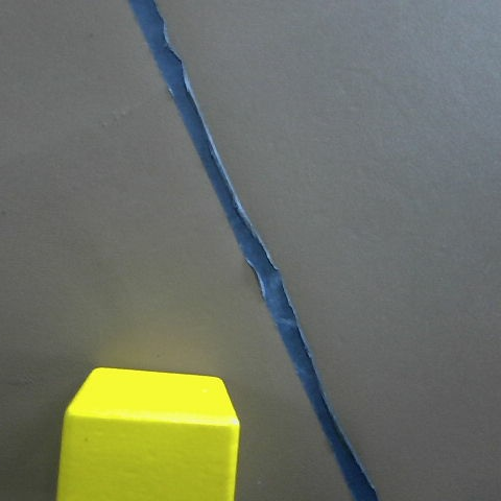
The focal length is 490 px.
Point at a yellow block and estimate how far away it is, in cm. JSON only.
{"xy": [149, 435], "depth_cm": 13.6}
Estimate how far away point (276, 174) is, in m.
0.189
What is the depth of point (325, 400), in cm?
18.8
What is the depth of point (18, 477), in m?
0.183
